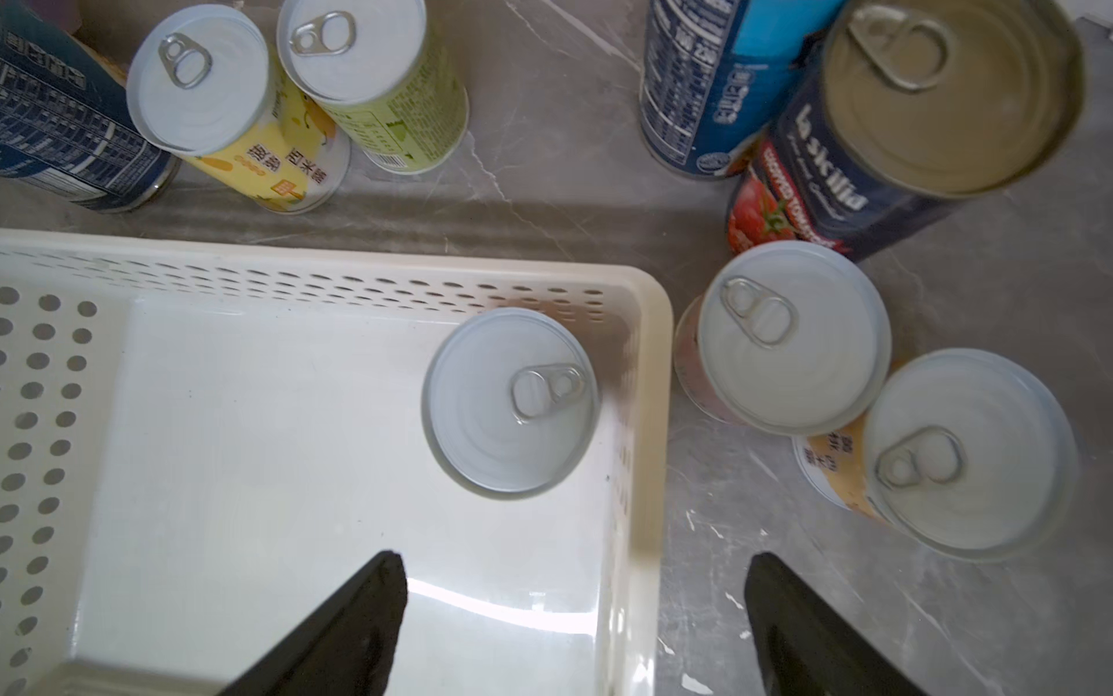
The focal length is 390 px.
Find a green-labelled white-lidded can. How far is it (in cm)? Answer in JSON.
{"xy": [361, 51], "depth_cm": 19.0}
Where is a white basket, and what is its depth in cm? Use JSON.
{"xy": [241, 465], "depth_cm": 23.4}
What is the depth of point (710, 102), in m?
0.18
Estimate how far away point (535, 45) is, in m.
0.25
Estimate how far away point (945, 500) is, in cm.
15.3
